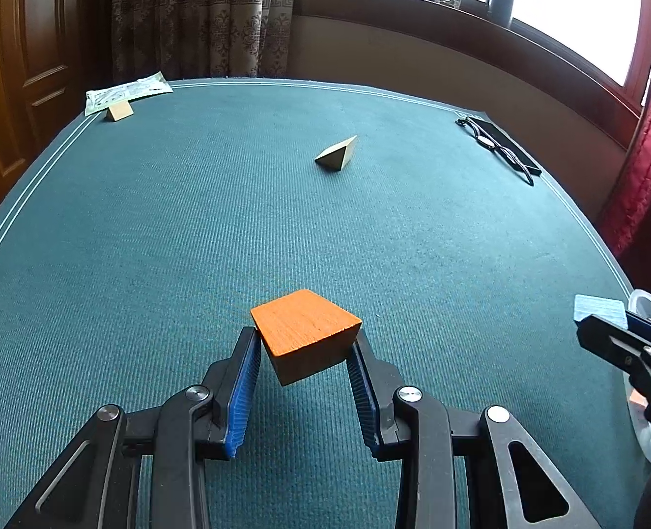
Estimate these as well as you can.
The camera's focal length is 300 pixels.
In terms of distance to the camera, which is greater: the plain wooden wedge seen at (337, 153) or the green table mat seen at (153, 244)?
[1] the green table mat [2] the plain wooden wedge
[2] the plain wooden wedge
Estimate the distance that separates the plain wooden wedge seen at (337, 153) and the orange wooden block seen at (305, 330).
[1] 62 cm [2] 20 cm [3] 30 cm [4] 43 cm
[2] 20 cm
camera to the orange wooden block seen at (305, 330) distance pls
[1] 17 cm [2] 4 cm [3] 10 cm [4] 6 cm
[3] 10 cm
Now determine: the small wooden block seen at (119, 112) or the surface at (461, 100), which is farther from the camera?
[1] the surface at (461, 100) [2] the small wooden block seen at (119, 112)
[1] the surface at (461, 100)
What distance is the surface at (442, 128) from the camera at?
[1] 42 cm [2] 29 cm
[1] 42 cm
